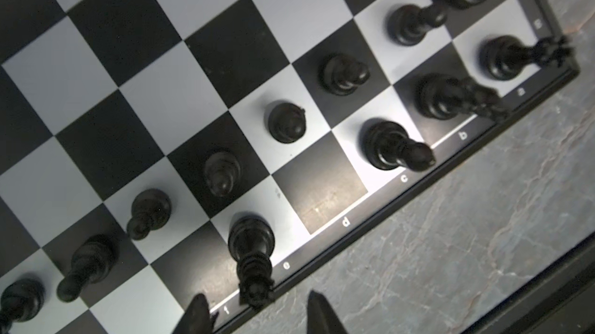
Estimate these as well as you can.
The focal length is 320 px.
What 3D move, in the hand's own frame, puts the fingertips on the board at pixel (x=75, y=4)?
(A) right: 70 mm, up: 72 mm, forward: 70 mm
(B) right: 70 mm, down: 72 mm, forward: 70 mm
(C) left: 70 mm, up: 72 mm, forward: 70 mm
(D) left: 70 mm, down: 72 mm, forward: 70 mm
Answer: (C) left: 70 mm, up: 72 mm, forward: 70 mm
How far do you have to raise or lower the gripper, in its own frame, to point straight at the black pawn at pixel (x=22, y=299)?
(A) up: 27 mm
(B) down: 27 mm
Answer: (B) down: 27 mm
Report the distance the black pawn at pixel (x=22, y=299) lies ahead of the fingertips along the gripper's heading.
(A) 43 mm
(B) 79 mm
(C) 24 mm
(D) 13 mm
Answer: (C) 24 mm
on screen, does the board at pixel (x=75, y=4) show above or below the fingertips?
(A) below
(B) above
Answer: (B) above
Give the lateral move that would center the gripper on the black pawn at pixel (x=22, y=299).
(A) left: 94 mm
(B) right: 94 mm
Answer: (A) left: 94 mm
